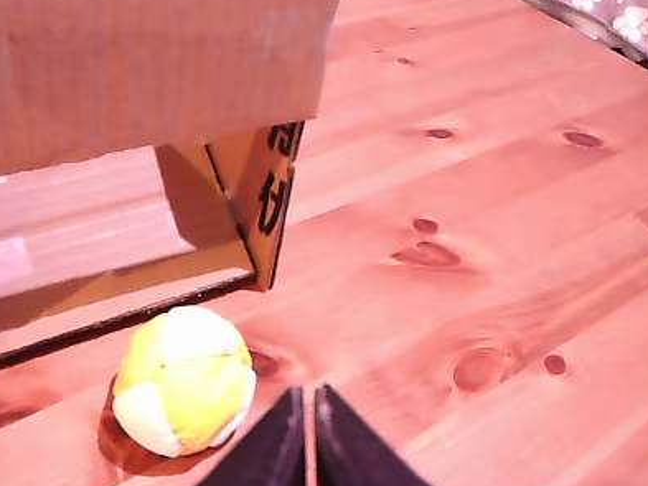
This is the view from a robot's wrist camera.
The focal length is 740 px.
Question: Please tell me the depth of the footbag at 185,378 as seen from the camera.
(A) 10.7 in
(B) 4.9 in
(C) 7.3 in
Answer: (A)

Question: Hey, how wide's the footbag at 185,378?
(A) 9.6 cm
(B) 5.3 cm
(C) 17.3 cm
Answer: (B)

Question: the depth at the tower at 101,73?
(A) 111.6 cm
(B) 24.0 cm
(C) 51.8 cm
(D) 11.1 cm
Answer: (B)

